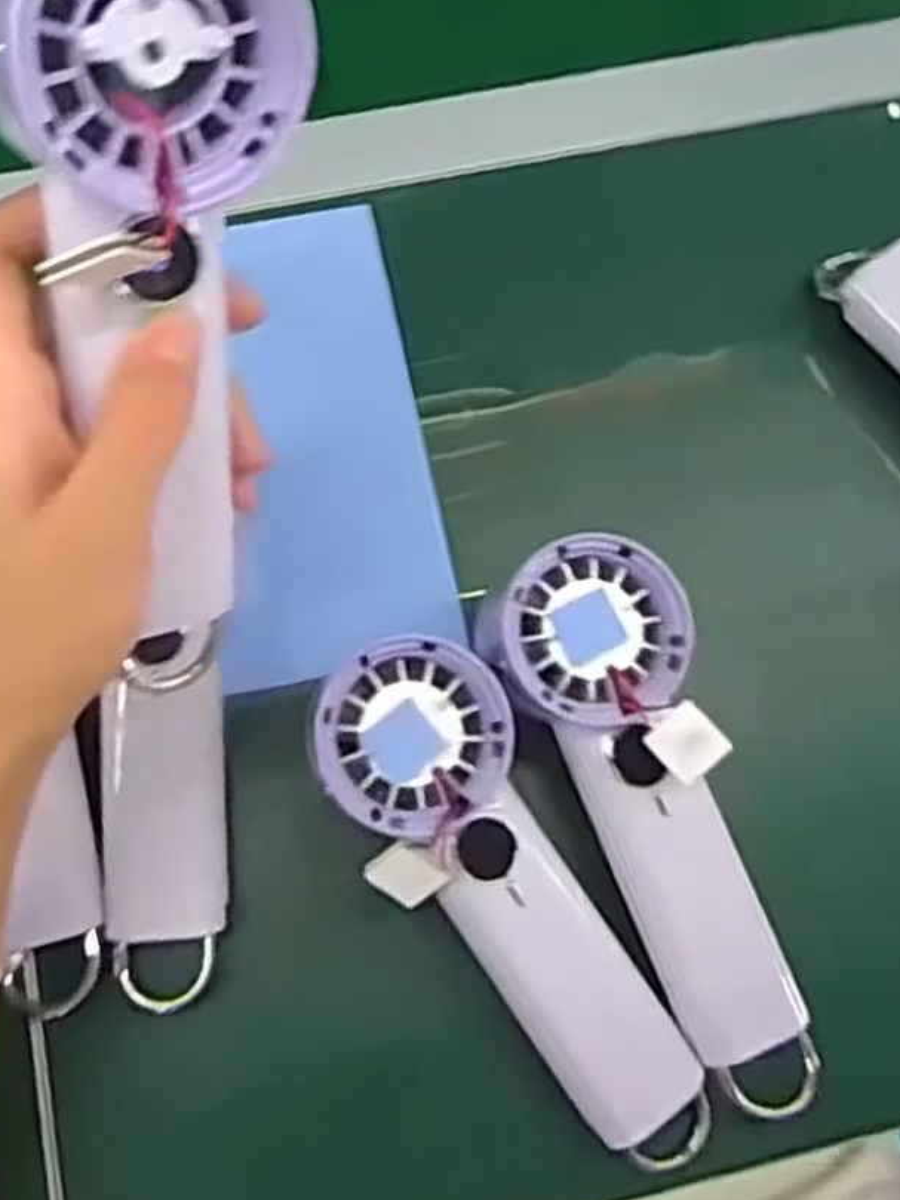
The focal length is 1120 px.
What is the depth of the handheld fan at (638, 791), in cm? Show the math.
Edges: (534, 551), (818, 1089)
Actual span ≈ 20.5 cm
Span in pixels = √((818 − 534)² + (1089 − 551)²) = 608 px
Distance from the camera = focal length × actual span / span in pixels = 1120 × 20.5 / 608 = 37.8 cm
